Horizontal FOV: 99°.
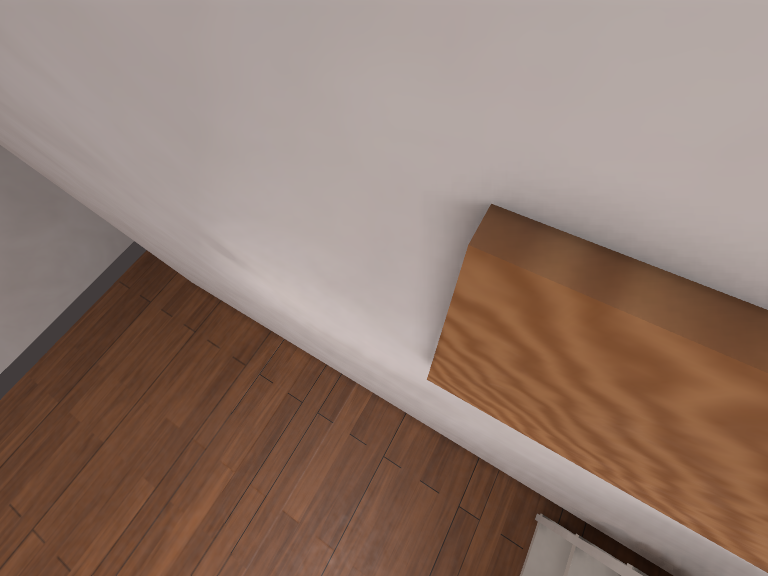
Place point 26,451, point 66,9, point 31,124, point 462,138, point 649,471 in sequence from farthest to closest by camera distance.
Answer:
point 26,451 > point 31,124 > point 649,471 > point 66,9 > point 462,138

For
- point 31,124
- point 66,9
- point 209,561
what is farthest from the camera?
point 209,561

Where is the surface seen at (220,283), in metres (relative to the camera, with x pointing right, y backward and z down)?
(-0.718, -1.431, -0.020)

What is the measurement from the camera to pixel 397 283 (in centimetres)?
34.7

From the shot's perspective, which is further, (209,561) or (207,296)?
(207,296)

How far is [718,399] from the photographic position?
16.6cm

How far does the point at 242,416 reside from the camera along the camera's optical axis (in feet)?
7.333

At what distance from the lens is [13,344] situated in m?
2.477

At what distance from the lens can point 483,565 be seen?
1.814 meters

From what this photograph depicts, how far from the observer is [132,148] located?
443mm

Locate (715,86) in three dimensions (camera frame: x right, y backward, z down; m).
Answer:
(0.095, -0.094, -0.058)

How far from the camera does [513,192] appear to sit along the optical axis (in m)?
0.164

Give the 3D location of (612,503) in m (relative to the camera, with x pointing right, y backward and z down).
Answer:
(0.570, -0.812, 0.537)

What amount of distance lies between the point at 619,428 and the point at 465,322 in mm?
162

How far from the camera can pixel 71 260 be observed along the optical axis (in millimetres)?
2568

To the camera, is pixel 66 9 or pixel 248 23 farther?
pixel 66 9

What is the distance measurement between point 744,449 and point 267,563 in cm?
242.7

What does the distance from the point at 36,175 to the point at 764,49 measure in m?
3.266

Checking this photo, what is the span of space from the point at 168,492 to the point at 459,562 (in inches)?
71.92

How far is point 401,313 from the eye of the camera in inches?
16.78

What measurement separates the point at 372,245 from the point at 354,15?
18.4 cm

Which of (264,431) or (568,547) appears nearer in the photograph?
(568,547)

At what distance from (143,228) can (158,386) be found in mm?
1658
